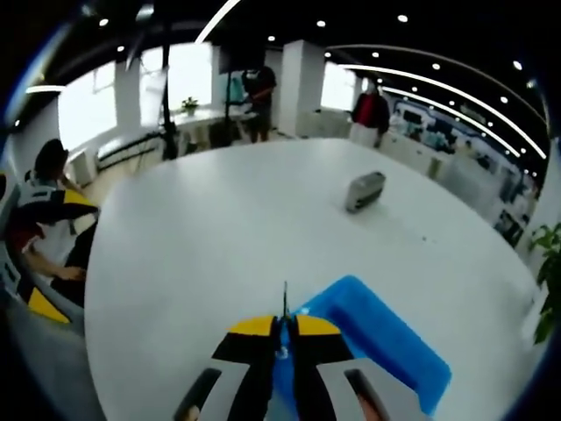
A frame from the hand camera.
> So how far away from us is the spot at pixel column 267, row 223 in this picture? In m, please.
Around 0.312 m.
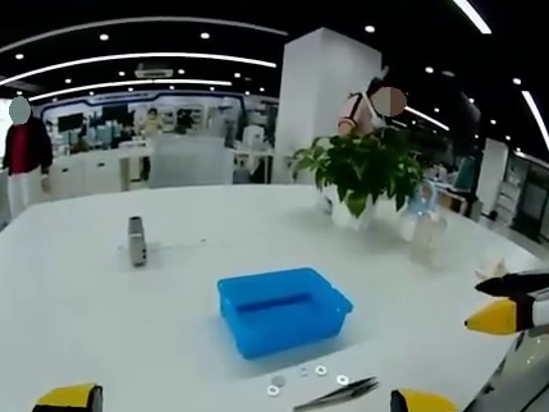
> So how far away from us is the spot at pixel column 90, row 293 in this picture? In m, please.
Around 0.371 m.
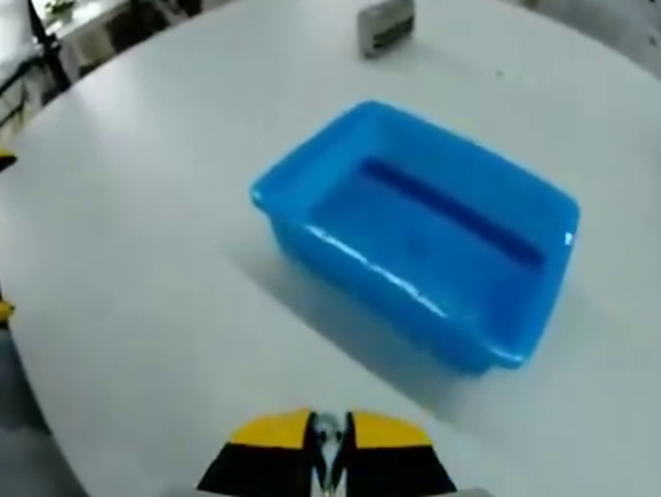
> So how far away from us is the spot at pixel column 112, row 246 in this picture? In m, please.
Around 0.239 m.
